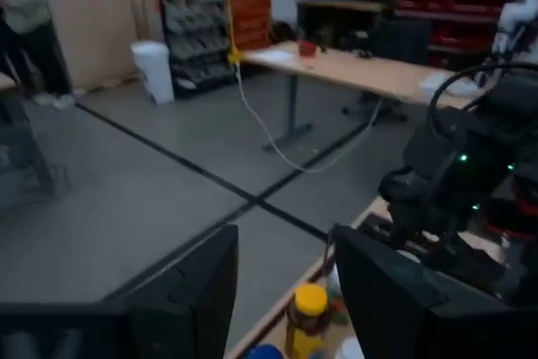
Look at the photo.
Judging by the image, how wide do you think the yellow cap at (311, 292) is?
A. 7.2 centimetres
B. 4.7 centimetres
B
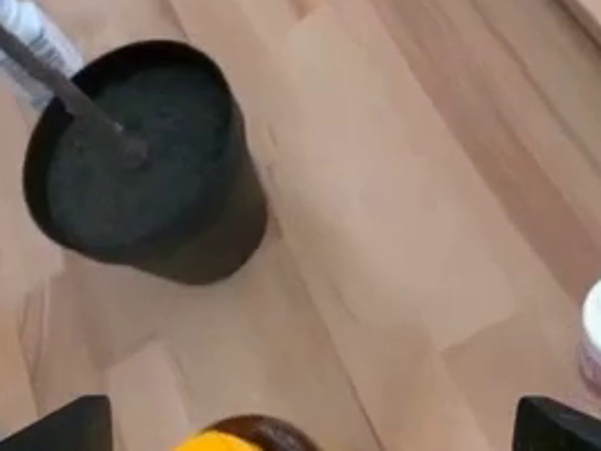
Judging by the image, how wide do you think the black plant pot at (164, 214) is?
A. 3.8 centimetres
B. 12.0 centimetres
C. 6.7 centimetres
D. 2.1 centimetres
B
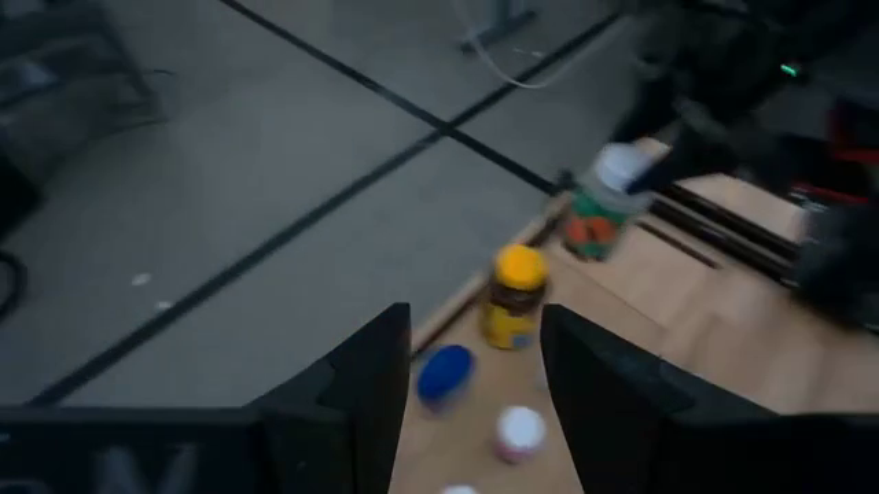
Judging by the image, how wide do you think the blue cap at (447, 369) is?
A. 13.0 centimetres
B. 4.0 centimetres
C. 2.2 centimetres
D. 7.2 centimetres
B
